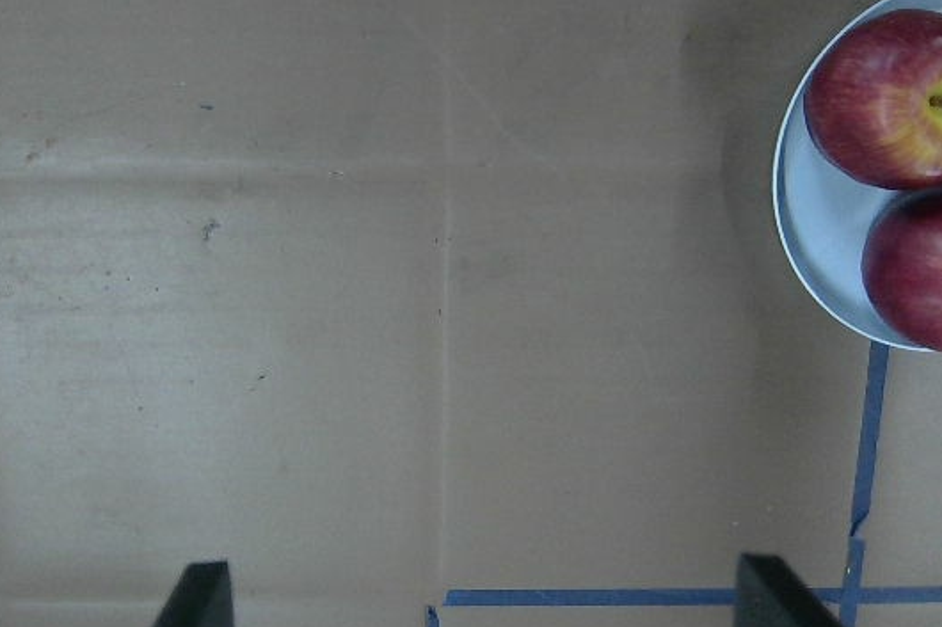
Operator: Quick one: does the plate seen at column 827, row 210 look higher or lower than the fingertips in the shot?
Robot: higher
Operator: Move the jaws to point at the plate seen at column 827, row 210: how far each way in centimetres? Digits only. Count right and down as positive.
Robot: +19.0, -6.8
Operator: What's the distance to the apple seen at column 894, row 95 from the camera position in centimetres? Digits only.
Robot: 34.3
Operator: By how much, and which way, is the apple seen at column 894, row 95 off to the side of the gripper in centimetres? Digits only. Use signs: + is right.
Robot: +18.5
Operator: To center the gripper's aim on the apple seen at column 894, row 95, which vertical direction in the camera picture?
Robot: up
